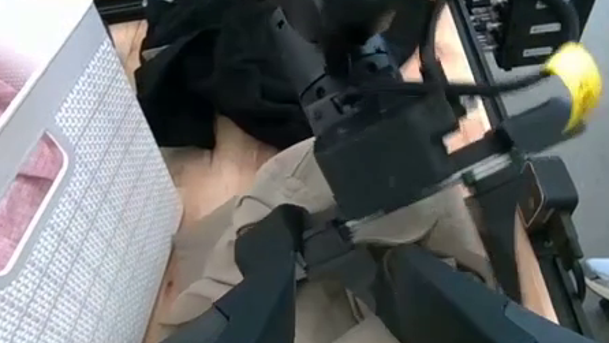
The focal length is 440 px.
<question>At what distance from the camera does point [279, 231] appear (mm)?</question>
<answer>230 millimeters.</answer>
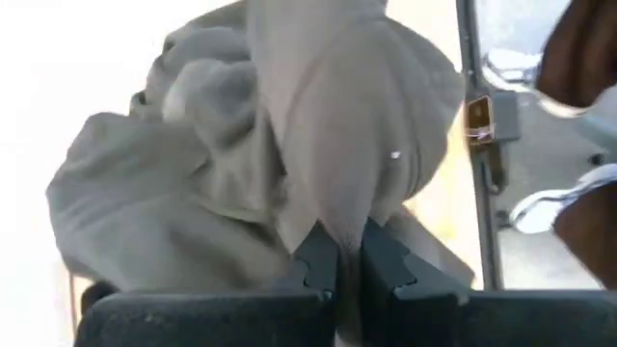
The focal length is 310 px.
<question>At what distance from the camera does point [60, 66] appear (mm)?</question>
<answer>365 millimeters.</answer>
